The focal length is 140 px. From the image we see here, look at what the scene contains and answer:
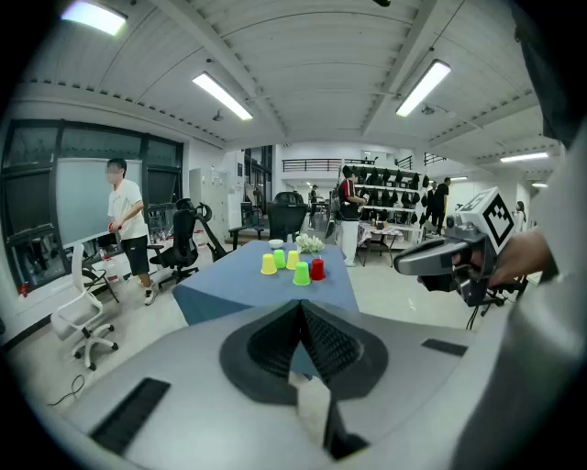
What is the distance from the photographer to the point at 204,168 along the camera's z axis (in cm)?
263.1

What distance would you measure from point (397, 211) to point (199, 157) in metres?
4.909

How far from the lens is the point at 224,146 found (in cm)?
351.5

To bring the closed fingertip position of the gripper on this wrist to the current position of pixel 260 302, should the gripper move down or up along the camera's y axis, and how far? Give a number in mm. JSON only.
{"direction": "down", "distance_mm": 178}

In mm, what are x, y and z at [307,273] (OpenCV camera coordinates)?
(43, 162, 543)

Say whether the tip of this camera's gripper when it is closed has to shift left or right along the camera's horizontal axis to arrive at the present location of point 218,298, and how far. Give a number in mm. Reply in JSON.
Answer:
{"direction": "left", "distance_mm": 287}

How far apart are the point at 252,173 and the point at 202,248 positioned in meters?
3.464

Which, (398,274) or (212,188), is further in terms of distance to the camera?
(212,188)

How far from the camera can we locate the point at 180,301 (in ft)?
1.562

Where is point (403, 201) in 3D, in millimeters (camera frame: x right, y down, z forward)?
(2258, -672, 2490)

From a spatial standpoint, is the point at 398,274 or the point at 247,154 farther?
the point at 247,154

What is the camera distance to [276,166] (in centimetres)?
486.6

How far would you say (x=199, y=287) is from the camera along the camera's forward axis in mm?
463

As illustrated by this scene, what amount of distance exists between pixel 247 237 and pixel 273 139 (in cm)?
278.2

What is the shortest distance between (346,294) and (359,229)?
86.99 inches

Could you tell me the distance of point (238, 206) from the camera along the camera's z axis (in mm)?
4046

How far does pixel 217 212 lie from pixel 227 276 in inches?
126.12

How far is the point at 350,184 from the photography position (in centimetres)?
195.0

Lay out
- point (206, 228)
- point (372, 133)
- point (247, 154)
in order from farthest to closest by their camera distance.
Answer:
point (247, 154) → point (372, 133) → point (206, 228)

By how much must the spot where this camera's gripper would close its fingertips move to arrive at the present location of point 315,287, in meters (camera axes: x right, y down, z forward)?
(0.066, 0.161, 0.407)

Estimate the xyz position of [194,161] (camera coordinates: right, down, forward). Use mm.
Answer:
(-2537, -1789, 2750)

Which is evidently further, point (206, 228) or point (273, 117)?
point (273, 117)

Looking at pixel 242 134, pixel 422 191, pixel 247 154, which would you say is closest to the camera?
pixel 422 191

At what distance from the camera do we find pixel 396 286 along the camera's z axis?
5.242 feet

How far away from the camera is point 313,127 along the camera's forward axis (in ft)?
9.533

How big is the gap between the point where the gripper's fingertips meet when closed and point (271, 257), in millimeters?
533

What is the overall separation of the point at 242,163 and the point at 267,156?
1039mm
